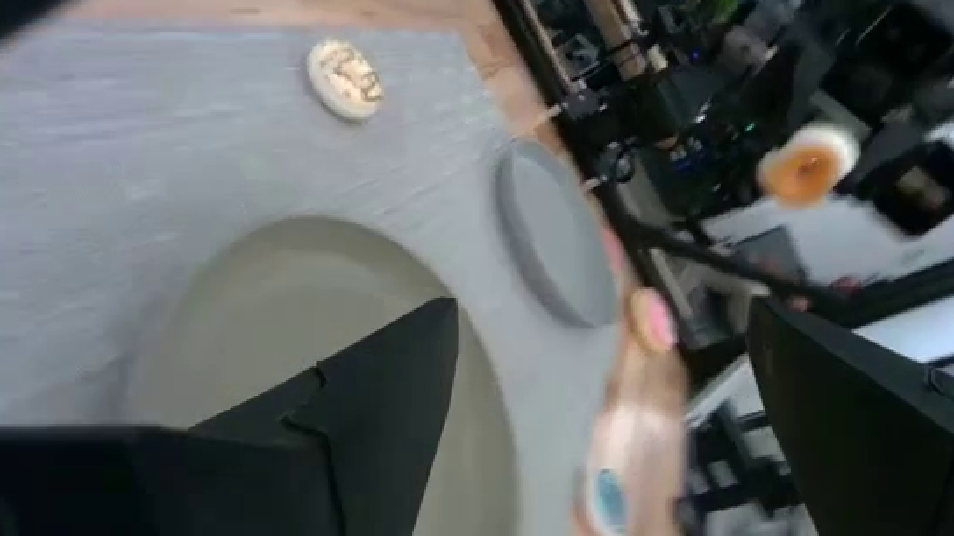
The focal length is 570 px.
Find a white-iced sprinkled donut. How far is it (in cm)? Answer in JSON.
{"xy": [339, 70], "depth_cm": 32.9}
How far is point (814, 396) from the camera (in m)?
0.08
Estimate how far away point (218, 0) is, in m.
0.29
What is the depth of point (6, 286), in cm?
16.6
